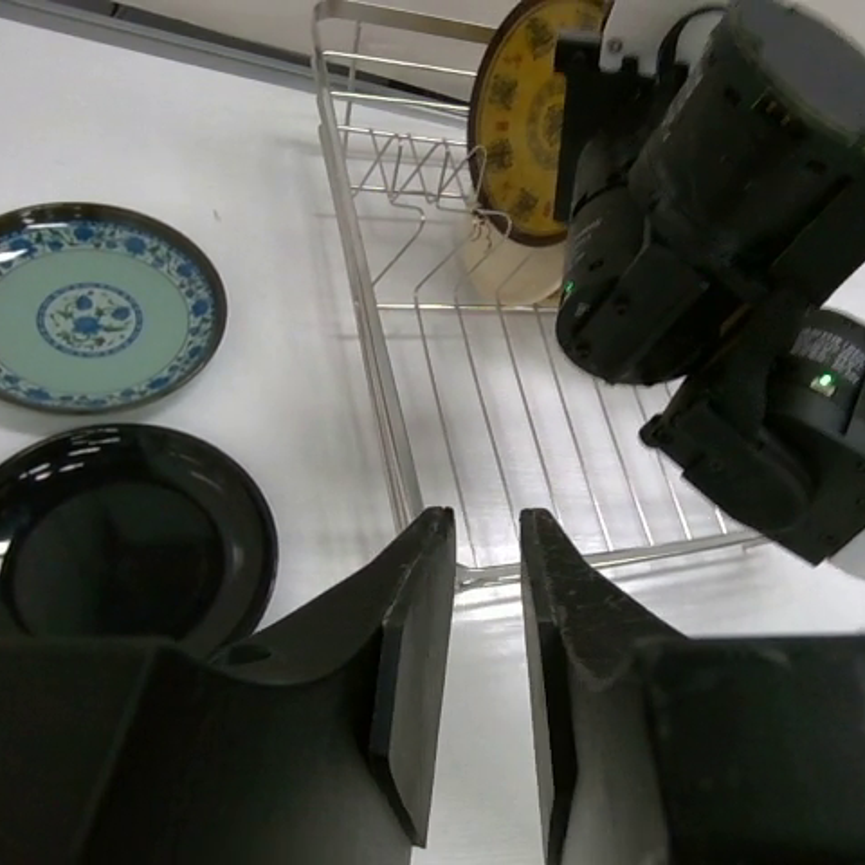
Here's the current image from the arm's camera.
(1) If you start at the black plate located at x=101, y=552 and move toward the rack located at x=471, y=388 in the picture, do you go down or up?
Solution: up
(2) Getting the rack located at x=471, y=388 to the black plate located at x=101, y=552 means moving it which way on screen, right or left?
Solution: left
(3) If the gripper moves 4cm straight forward, do its fingertips overshoot the position level with the black plate located at x=101, y=552? (yes/no)
Solution: no
(4) Which side of the jaws is the blue-patterned plate located at x=78, y=310 on in the picture, left or right?
Solution: left
(5) Advancing 40cm: do the gripper fingertips pass the blue-patterned plate located at x=78, y=310? (yes/no)
Solution: yes
(6) Within the camera frame, is the blue-patterned plate located at x=78, y=310 situated up or down from the black plate located at x=101, y=552?
Solution: up
